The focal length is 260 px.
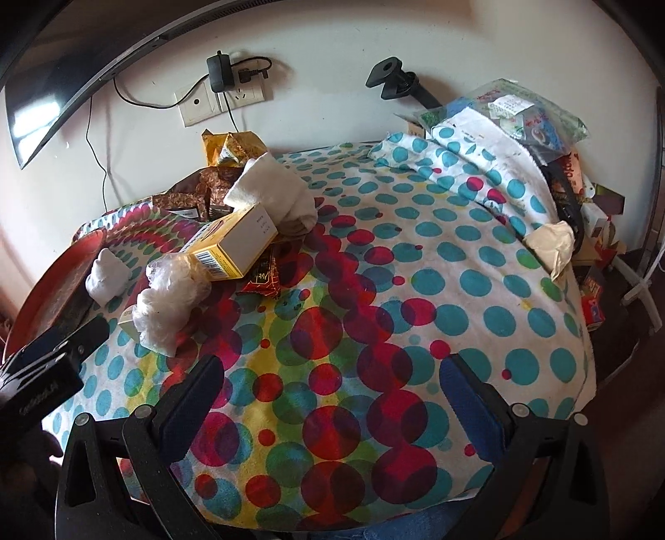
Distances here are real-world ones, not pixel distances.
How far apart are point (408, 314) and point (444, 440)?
0.262 feet

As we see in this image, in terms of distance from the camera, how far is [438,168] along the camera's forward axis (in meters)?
0.275

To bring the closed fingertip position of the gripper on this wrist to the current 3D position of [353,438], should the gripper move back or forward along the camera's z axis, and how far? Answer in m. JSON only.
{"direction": "back", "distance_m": 0.022}

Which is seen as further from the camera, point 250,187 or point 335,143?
point 335,143

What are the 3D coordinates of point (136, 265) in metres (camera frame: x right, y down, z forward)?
(-0.247, -0.022, 0.256)

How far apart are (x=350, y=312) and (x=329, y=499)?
0.110m

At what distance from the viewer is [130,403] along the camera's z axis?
0.127 metres

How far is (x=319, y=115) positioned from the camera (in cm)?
39.9

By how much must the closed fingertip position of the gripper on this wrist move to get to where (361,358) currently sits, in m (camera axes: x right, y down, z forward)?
(0.015, 0.006, 0.008)

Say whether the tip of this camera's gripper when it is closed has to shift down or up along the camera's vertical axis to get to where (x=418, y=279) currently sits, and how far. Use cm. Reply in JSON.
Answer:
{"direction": "up", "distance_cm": 3.8}

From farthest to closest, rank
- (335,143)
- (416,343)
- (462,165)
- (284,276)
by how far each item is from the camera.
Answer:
1. (335,143)
2. (462,165)
3. (284,276)
4. (416,343)

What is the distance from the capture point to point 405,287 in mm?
170

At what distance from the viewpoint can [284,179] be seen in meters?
0.195

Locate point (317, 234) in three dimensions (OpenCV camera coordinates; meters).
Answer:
(-0.013, -0.043, 0.227)

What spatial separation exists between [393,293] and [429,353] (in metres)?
0.050

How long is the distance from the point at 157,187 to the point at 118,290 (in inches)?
14.22

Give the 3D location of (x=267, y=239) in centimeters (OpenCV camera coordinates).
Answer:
(-4.7, -3.2, 18.1)

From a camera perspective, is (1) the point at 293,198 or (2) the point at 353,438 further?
(1) the point at 293,198

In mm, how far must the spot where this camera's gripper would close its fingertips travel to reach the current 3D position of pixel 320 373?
17

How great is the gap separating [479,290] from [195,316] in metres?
0.212

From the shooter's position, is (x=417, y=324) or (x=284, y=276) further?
(x=284, y=276)

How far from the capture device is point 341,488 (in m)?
0.090

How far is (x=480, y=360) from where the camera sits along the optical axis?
12.2 centimetres

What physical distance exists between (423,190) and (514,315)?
178 mm

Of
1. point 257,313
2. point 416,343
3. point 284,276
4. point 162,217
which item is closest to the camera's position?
point 416,343

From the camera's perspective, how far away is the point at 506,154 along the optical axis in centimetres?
23.2

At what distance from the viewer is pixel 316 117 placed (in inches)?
15.79
